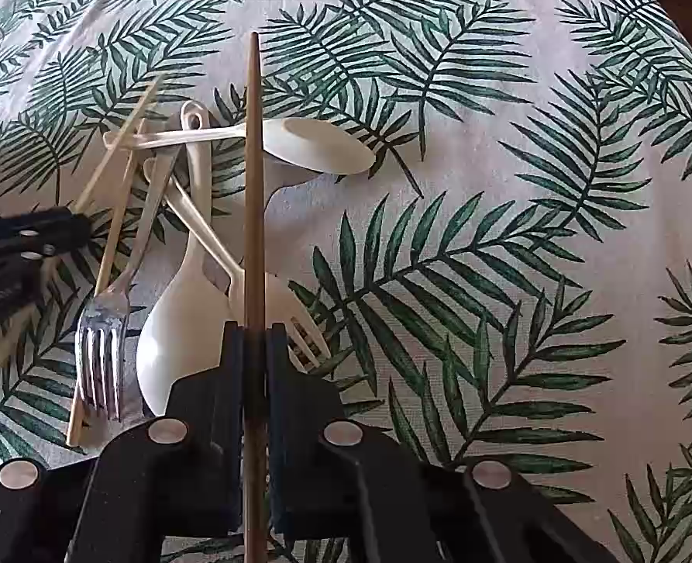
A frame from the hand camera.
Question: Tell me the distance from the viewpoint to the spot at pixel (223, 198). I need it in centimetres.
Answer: 23 centimetres

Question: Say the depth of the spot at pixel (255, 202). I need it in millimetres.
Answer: 155 millimetres

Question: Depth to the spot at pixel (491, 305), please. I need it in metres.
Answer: 0.19 metres

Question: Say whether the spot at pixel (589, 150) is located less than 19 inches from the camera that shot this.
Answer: yep

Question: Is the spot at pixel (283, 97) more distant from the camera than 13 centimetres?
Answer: yep

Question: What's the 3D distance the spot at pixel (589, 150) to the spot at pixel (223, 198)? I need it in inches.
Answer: 7 inches

